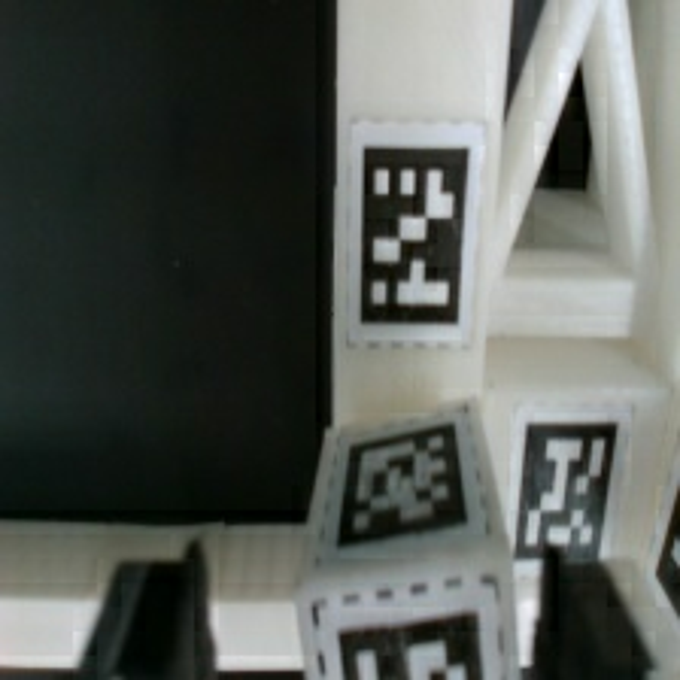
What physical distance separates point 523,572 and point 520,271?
39 mm

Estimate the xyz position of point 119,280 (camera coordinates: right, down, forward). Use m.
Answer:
(-0.088, -0.012, 0.189)

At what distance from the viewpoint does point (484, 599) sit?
0.070 meters

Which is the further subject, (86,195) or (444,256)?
(86,195)

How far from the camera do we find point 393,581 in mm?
70

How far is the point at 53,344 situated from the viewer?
0.637 ft

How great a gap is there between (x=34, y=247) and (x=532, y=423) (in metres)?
0.180

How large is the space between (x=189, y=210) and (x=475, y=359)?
0.124 metres

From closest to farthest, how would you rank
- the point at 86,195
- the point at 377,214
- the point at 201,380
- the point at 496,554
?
the point at 496,554 → the point at 377,214 → the point at 86,195 → the point at 201,380

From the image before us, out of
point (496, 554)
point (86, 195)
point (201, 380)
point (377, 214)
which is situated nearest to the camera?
point (496, 554)

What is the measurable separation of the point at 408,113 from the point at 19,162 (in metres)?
0.157

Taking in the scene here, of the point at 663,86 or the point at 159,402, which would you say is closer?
the point at 663,86

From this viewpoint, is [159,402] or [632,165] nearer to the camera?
[632,165]

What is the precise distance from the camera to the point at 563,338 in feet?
0.347

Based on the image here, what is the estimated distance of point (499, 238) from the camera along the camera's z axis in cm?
10.1

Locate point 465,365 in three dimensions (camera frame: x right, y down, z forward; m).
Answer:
(0.025, 0.004, 0.098)

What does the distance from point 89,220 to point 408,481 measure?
0.157 meters

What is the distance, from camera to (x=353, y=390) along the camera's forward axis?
98 mm

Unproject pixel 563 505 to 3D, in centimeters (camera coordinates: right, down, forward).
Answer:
(4.8, 2.1, 10.6)

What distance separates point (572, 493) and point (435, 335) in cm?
3.8

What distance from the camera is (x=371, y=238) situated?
0.091 m

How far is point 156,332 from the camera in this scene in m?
0.196

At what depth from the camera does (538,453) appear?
103 mm
